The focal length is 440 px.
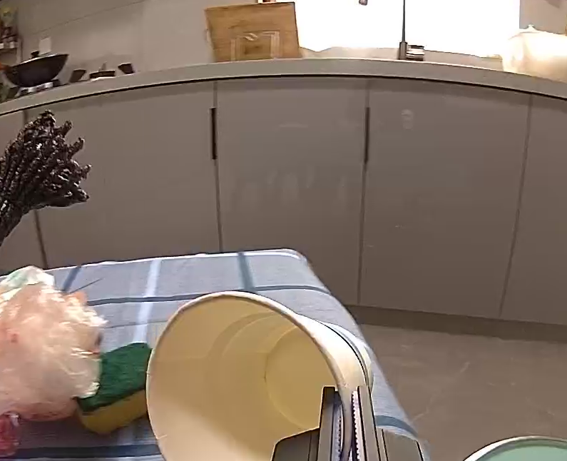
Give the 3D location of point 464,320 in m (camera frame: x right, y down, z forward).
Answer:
(0.532, 0.259, 1.203)

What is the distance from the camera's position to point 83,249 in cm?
151.3

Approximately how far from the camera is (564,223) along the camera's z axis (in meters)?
1.028

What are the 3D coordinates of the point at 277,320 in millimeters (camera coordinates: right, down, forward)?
(-2, 30, 146)

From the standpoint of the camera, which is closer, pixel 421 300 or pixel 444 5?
pixel 421 300

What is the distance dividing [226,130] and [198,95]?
0.449ft

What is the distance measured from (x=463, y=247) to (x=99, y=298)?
0.980m

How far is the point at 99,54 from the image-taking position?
1879 mm

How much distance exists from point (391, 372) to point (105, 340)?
0.898m

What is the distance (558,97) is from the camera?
93.7cm

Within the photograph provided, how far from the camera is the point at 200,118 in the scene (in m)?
1.243

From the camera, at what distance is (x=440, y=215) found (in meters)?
1.129

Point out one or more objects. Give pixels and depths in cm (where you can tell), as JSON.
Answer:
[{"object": "clear plastic bag", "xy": [41, 355]}, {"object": "green-yellow sponge", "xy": [116, 387], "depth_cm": 25.6}, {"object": "blue checked tablecloth", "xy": [209, 279], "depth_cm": 47.9}, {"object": "white paper cup", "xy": [241, 380], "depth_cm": 14.9}]

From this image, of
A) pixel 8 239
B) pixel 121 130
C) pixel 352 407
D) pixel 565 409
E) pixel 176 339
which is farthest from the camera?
pixel 8 239

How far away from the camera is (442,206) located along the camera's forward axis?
112.1cm

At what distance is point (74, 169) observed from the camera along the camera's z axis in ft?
0.608

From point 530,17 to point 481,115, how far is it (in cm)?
74.4

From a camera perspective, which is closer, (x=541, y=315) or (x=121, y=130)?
(x=541, y=315)
